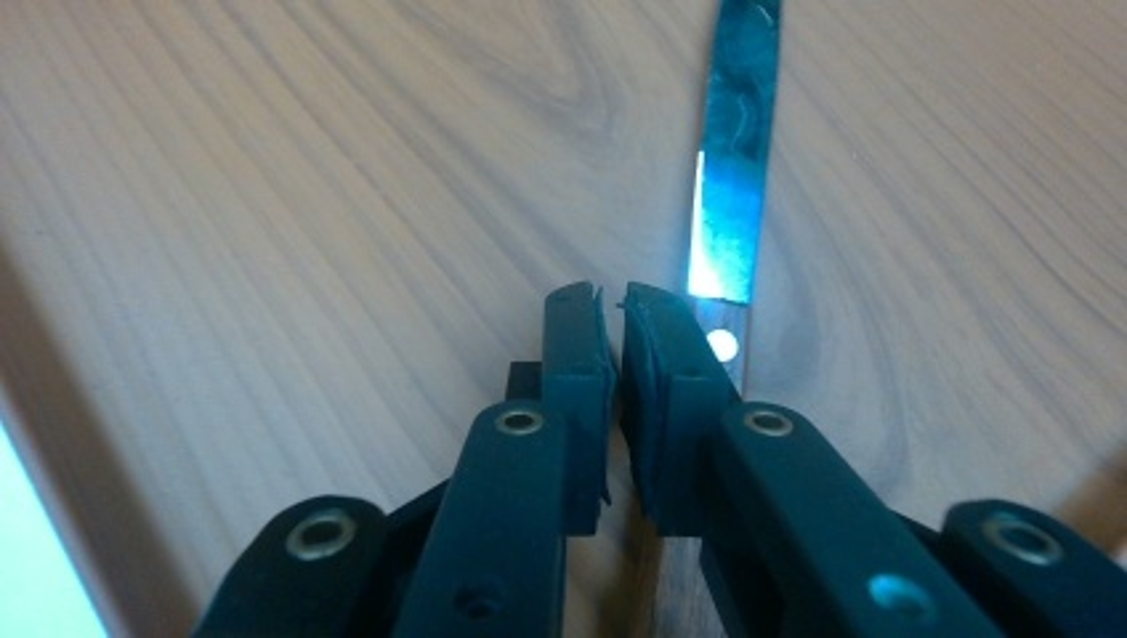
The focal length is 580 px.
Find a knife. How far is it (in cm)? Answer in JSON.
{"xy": [729, 190], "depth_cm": 12.1}
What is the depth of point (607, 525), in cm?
10.4
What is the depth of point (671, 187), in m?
0.123
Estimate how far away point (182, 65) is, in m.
0.123
